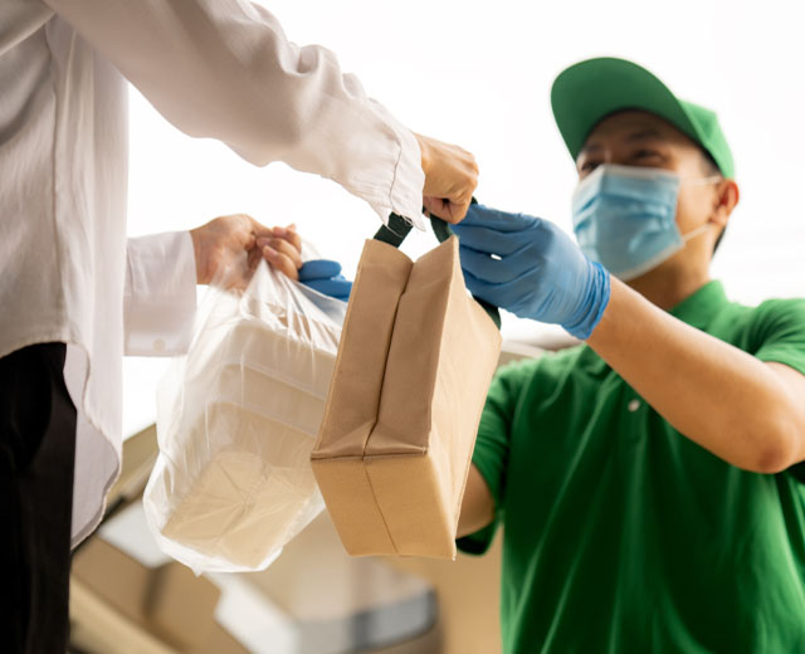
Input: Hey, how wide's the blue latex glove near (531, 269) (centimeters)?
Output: 9.0 cm
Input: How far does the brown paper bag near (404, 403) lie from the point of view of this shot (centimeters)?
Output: 82.0 cm
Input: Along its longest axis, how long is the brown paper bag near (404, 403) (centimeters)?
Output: 23.0 cm
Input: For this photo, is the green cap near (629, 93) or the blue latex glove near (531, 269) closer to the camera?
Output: the blue latex glove
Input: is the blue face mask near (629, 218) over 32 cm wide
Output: no
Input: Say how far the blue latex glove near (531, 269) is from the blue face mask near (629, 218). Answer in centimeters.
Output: 31.9 cm
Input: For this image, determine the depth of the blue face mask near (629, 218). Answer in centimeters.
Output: 132.5 cm
